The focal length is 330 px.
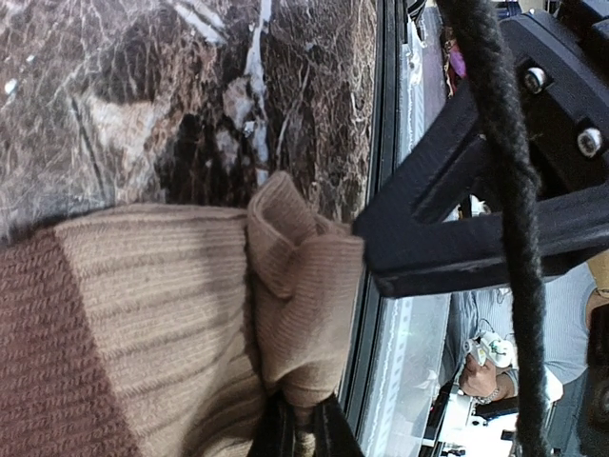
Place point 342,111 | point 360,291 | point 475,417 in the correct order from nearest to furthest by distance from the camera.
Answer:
point 342,111
point 360,291
point 475,417

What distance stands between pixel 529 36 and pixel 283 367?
10.9cm

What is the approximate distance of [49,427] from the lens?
0.096 ft

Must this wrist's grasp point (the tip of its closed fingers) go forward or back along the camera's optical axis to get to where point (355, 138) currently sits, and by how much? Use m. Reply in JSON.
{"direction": "forward", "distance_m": 0.059}

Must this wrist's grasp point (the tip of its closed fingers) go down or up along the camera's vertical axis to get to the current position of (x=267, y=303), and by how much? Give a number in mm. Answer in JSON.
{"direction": "up", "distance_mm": 34}

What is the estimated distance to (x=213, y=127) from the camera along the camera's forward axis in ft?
0.245

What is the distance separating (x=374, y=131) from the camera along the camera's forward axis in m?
0.171

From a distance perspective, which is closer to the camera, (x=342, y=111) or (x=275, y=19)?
(x=275, y=19)

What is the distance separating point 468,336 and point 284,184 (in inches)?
37.42

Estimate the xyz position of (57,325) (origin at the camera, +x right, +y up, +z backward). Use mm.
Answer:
(-33, -13, -35)

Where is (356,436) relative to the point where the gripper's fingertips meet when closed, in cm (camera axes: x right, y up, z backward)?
(3.6, -8.2, -9.0)

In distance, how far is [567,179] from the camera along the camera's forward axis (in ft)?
0.228

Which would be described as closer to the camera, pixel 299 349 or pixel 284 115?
pixel 299 349

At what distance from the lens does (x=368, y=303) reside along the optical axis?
173 millimetres

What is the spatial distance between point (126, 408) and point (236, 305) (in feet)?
0.110

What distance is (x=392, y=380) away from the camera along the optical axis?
0.223 m

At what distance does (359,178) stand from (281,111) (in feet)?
0.221

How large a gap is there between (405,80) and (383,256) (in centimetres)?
21.1

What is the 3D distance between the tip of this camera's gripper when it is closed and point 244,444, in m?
0.025

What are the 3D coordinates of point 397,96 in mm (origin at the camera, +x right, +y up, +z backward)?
(74, 99, -221)

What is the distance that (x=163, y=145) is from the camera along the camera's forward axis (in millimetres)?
63

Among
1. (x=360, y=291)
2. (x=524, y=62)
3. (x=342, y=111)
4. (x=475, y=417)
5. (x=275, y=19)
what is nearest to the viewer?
(x=524, y=62)

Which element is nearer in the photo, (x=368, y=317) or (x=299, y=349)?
(x=299, y=349)

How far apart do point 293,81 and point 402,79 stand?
0.168 m

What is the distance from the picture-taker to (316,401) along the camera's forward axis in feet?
0.256

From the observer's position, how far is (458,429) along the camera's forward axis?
28.16 inches

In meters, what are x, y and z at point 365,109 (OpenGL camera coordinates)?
(0.036, 0.064, -0.162)
